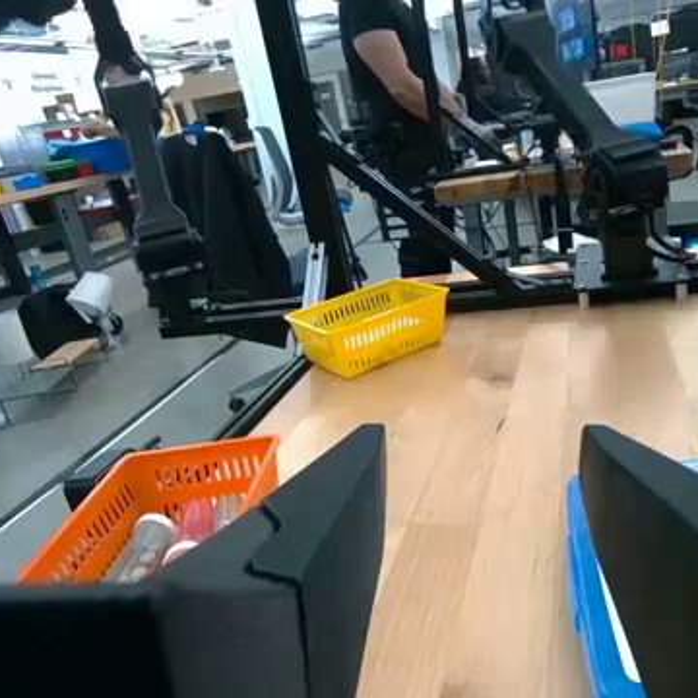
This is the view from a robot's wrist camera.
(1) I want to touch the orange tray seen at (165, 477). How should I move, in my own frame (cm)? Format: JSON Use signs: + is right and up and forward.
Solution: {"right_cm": -19.4, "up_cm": -17.7, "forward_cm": 27.4}
